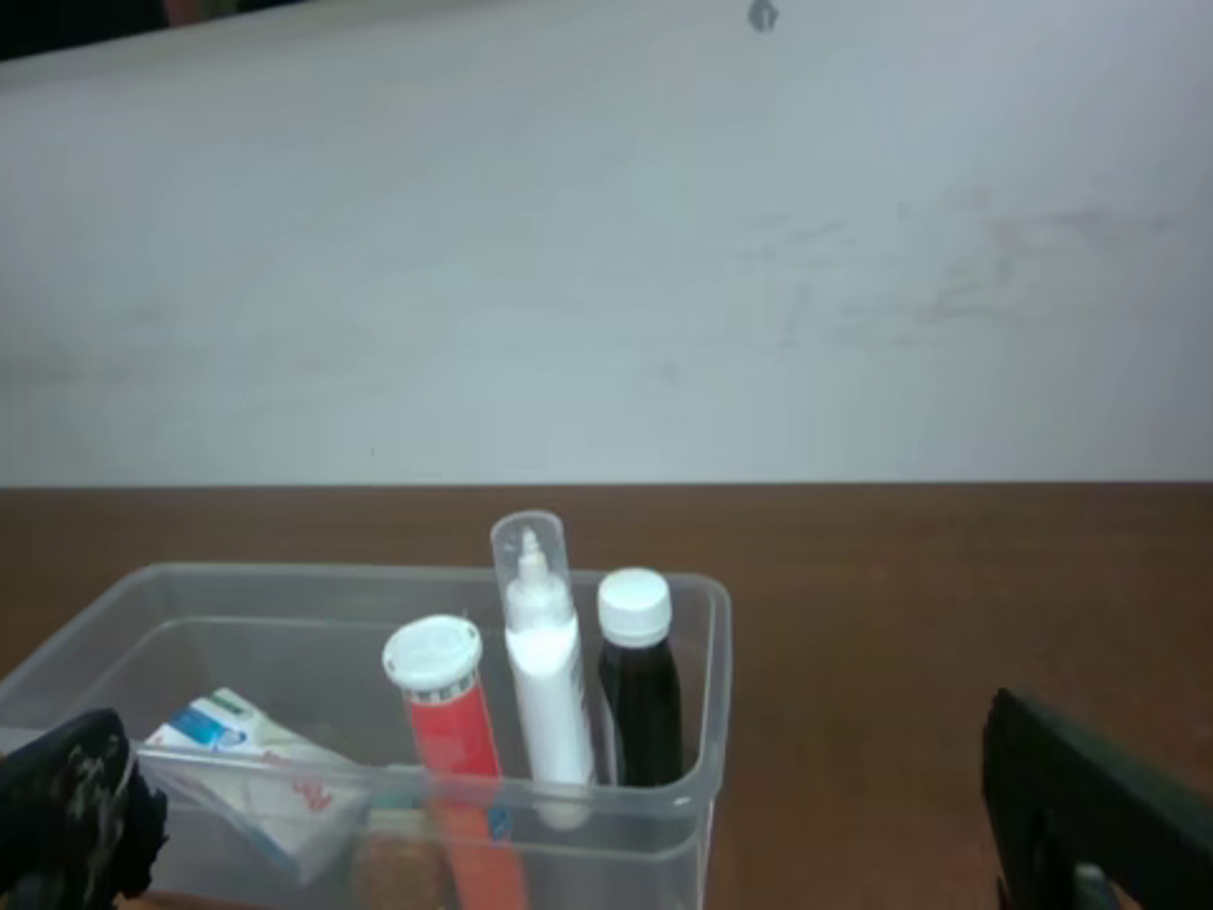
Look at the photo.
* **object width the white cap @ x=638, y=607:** 2.9 cm
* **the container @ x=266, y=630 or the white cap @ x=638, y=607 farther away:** The container
